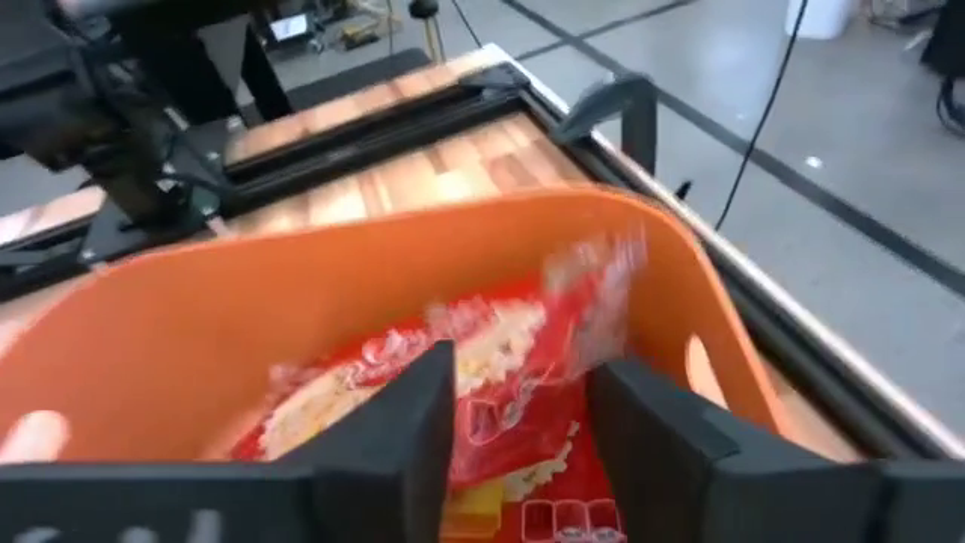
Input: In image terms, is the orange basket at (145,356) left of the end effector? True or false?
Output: True.
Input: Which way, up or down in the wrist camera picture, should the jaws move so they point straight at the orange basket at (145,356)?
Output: Down.
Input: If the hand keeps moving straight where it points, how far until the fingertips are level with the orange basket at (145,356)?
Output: 0.112 metres.
